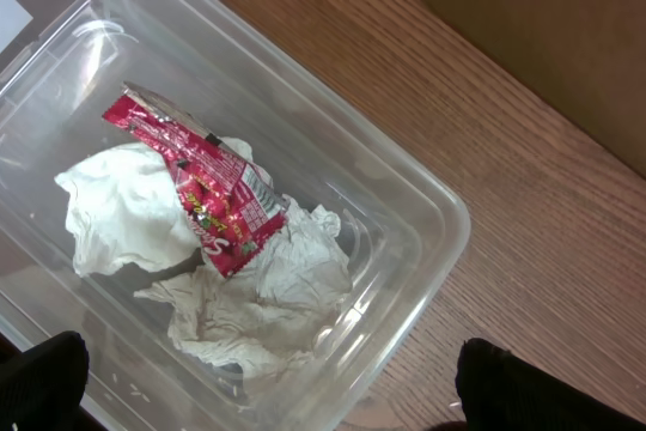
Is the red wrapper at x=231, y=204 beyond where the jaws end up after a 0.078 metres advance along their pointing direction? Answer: Yes
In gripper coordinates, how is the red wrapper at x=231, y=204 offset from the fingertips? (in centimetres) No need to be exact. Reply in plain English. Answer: In the end effector's own frame, reaching the red wrapper at x=231, y=204 takes a move of 3 centimetres to the left, 3 centimetres down and 15 centimetres forward.
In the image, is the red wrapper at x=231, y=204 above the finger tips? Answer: Yes.
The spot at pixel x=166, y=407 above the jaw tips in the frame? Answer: No.
